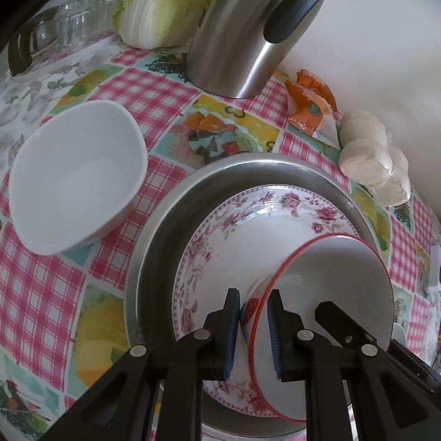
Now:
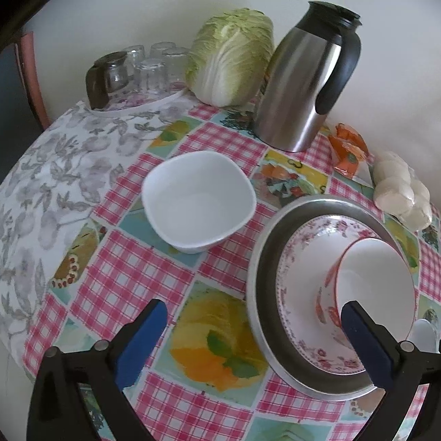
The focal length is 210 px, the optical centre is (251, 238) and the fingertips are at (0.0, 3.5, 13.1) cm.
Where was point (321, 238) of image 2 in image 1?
[257, 219]
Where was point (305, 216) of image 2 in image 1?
[230, 189]
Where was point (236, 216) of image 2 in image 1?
[122, 192]
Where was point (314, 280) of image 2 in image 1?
[246, 284]
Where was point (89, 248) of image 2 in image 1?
out of view
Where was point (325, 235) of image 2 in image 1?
[264, 215]
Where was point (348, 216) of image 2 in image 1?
[302, 187]
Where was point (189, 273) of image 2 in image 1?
[80, 275]
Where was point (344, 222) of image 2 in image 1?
[294, 195]
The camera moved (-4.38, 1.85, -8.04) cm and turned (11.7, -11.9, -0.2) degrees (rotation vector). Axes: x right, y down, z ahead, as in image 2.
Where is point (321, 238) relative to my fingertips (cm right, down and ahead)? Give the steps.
In image 1: (257, 219)
Lens distortion: small
Corrected for the turn = (257, 219) rotated by (-11.7, 11.9, 0.2) degrees = (302, 262)
Shift in y = 262 - 238 = 24 px
Pixels from centre = 262 - 238 = 24 px
Depth = (focal length * move down - pixels from centre * move ahead) / shift = (210 * 1.85 - 24 * (-8.04)) / 24 = (388.5 - (-192.96)) / 24 = 581.46 / 24 = 24.2 cm
Right of the camera: about 8.3 cm
Down from the camera: about -0.1 cm
From the fingertips = (right, down, depth) - fingertips = (8.3, -0.1, 24.2) - (0.0, 3.5, 13.1) = (8.3, -3.6, 11.1) cm
Would the fingertips close on that exact spot? no
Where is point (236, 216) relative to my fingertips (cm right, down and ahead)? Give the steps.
In image 1: (122, 192)
Lens distortion: too large to triangulate
Estimated depth: about 21.4 cm
Right of the camera = (x - centre x) * depth / focal length = (236 - 251) * 21.4 / 210 = -1.5 cm
Down from the camera = (y - centre y) * depth / focal length = (216 - 238) * 21.4 / 210 = -2.2 cm
From the fingertips = (right, down, depth) - fingertips = (-1.5, -2.2, 21.4) - (0.0, 3.5, 13.1) = (-1.5, -5.7, 8.3) cm
Would the fingertips close on that exact spot? no
